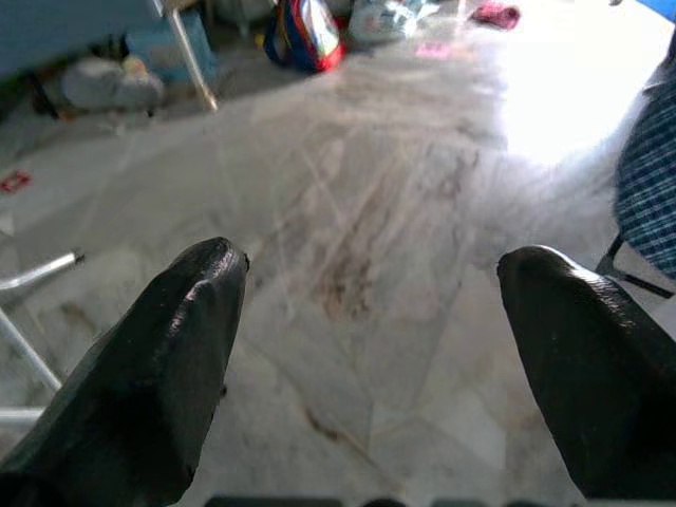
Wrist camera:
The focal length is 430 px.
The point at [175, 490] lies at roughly 70 mm from the camera.
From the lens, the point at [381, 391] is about 838 mm away.
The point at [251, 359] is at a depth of 889 mm.
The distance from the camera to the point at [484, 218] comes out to 1128 mm.
